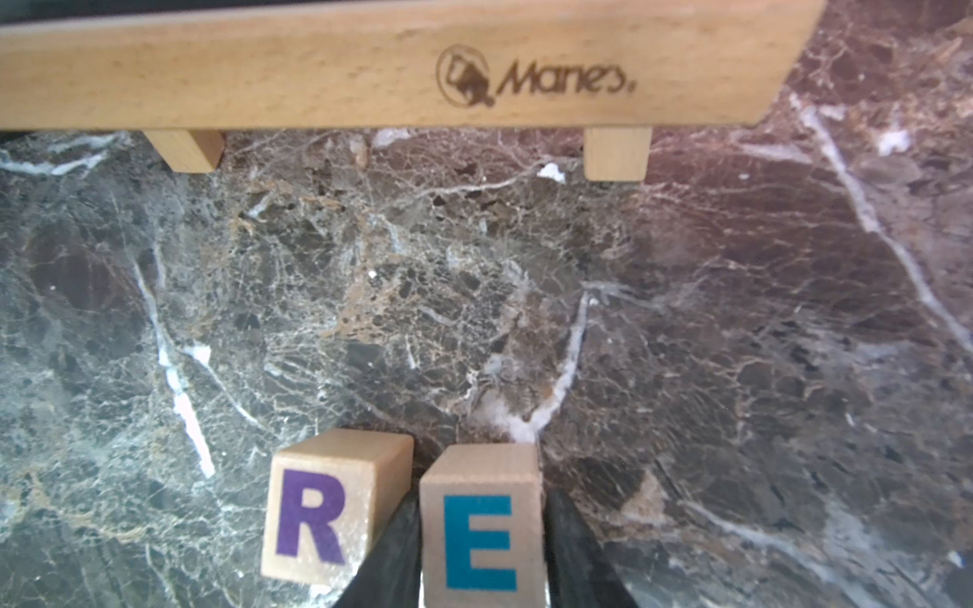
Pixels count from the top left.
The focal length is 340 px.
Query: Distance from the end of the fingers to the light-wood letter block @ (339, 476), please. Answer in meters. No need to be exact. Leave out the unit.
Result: 0.04
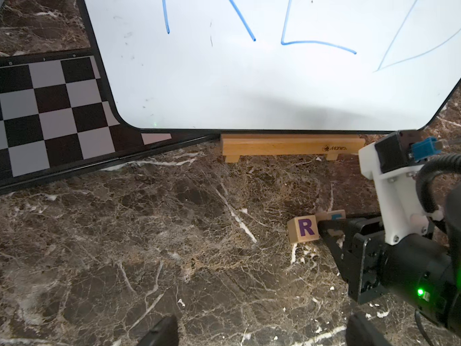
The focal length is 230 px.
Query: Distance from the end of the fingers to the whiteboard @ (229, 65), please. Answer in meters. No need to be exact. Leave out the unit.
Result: 0.21
